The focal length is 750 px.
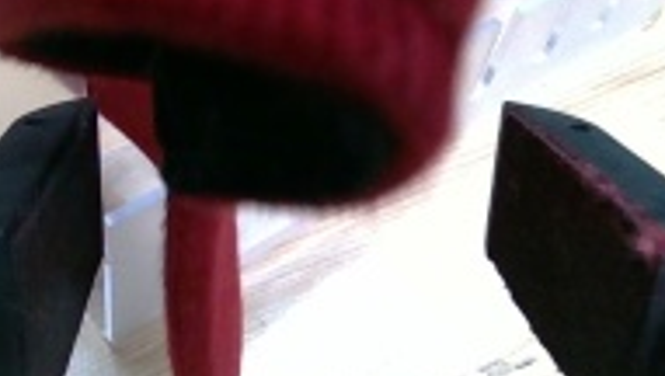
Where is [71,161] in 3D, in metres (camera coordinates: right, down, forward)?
(-0.031, -0.003, 0.085)

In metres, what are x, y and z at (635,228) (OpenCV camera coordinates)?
(0.029, 0.004, 0.077)

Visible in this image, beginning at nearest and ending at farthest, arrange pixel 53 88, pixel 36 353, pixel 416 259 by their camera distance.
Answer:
pixel 36 353
pixel 53 88
pixel 416 259

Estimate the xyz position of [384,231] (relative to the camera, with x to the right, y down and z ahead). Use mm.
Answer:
(17, 15, 268)

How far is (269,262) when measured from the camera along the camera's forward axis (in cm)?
25.0

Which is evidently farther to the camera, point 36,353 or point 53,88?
point 53,88

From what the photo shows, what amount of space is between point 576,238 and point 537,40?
0.210m

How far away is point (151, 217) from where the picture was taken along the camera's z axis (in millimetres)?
183

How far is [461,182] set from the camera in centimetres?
28.9

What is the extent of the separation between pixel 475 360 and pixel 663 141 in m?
0.141

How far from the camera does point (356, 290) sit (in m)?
0.251

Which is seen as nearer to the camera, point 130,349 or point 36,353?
point 36,353

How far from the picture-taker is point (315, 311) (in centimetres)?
24.3

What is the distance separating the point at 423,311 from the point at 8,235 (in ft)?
0.647

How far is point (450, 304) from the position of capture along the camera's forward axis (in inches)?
10.11

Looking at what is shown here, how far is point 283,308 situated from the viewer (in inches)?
9.48

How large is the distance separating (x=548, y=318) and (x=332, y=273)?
0.529 ft

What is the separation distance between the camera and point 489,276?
266 mm

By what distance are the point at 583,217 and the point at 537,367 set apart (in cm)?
17.7

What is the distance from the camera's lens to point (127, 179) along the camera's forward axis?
0.244 meters

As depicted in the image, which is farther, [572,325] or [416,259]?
[416,259]

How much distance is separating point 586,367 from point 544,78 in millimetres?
251

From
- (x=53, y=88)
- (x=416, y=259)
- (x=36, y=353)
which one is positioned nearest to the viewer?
(x=36, y=353)
